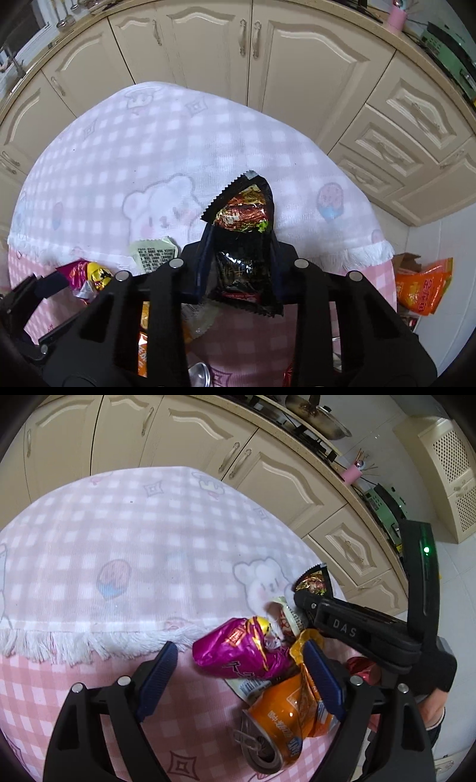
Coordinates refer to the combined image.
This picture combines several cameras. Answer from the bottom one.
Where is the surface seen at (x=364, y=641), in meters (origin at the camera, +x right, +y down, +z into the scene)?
(0.082, 0.031, 0.097)

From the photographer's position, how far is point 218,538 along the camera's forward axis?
17.6 centimetres

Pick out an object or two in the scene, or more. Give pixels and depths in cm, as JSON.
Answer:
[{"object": "desk", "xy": [89, 544], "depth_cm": 10.5}]

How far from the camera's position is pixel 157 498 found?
0.155 m

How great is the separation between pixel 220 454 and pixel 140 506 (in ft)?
1.844

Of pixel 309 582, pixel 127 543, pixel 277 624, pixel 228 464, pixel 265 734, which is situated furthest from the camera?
pixel 228 464

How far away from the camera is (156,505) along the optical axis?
15.2 cm

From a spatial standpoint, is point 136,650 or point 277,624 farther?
point 277,624

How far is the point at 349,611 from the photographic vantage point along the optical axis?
114 mm

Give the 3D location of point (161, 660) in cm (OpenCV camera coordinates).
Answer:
(-4.2, 3.6, 8.9)

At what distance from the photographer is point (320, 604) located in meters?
0.137

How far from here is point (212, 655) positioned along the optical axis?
10.4cm

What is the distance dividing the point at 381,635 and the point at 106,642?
0.564 feet

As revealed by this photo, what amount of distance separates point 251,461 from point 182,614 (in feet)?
2.025

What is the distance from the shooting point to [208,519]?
17.9 centimetres

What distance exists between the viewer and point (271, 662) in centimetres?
11.4

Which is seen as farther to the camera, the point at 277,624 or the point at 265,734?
the point at 277,624

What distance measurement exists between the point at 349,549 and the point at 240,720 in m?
0.780
